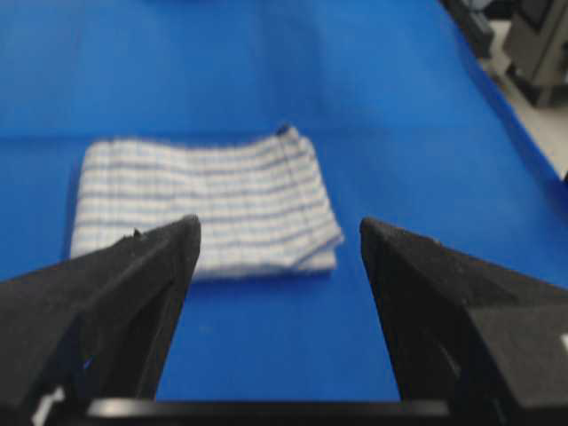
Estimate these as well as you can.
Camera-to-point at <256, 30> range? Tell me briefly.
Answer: Estimated at 24.9 inches.
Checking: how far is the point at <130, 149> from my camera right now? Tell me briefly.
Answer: Somewhere near 18.2 inches.
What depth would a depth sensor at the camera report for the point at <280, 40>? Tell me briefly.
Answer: About 24.5 inches from the camera.
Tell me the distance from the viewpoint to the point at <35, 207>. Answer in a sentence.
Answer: It's about 17.0 inches away.
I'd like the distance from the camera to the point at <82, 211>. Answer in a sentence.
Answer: It's about 16.8 inches away.
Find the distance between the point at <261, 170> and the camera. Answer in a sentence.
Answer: That's 18.4 inches.
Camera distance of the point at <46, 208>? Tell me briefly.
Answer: Estimated at 17.0 inches.
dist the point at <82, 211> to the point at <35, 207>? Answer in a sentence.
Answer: That's roughly 1.5 inches.
